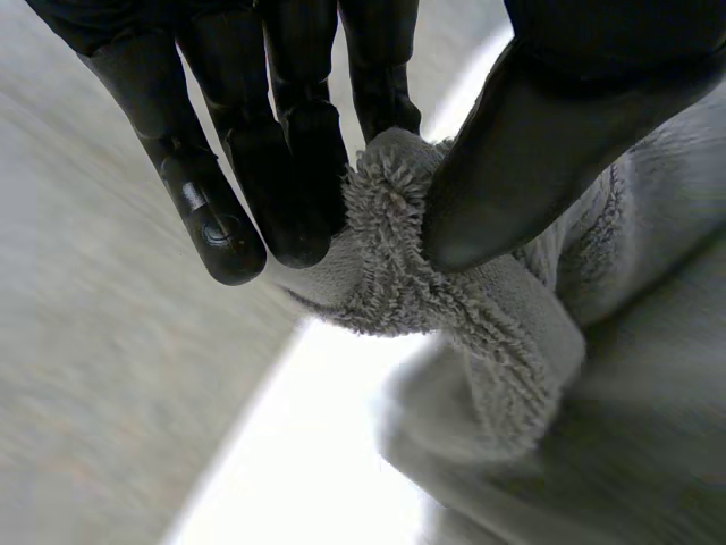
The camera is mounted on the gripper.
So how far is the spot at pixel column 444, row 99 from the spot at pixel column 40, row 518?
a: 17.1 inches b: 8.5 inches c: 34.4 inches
c: 34.4 inches
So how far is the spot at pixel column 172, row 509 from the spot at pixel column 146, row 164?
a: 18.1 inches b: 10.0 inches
a: 18.1 inches
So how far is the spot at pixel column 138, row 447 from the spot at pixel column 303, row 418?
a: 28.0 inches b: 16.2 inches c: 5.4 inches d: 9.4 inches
d: 9.4 inches
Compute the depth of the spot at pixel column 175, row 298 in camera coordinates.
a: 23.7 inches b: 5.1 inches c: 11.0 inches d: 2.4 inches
a: 23.7 inches
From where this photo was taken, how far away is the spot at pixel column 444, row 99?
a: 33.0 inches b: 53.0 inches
a: 33.0 inches
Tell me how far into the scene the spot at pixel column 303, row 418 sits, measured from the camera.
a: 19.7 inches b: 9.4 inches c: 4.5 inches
a: 19.7 inches
